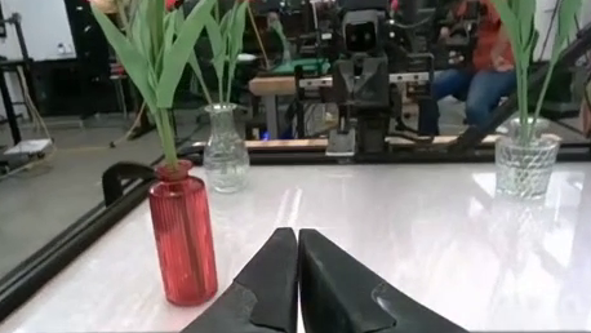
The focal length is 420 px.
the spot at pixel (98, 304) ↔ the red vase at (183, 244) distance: 119 mm
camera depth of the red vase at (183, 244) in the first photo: 372 mm
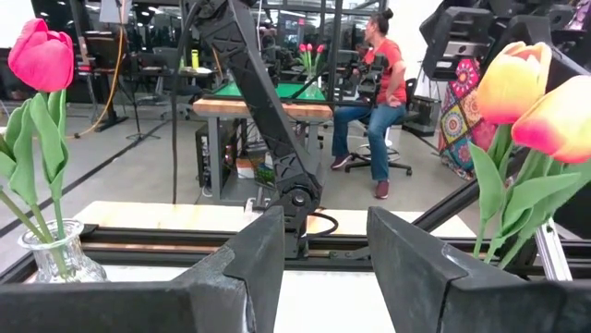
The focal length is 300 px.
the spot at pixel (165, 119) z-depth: 4348 mm
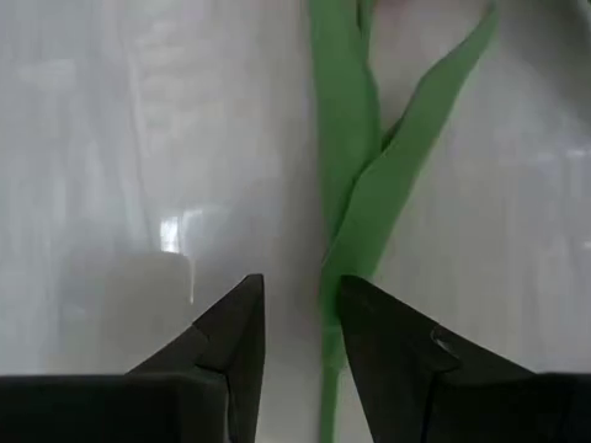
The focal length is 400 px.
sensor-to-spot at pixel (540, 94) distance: 127 mm
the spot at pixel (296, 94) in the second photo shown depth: 1826 mm
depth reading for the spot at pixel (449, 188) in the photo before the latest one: 2725 mm
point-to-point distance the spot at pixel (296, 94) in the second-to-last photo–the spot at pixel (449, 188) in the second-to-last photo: 1773 mm
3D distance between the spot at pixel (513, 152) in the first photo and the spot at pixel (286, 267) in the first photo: 575 mm
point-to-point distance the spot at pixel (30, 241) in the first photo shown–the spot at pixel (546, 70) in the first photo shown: 2679 mm
